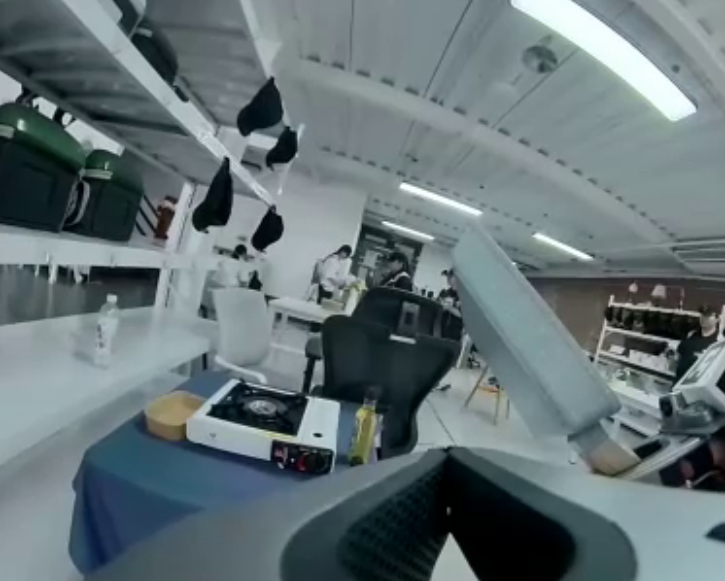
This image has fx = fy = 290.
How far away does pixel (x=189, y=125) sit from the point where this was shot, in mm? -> 821 millimeters.
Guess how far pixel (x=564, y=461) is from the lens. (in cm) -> 193.1 centimeters.
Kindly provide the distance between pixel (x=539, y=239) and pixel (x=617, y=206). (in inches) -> 58.2 inches.
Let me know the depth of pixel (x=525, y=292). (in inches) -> 7.3 inches.
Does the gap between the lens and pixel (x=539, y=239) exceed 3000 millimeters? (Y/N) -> Y.
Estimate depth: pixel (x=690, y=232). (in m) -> 2.169 meters.
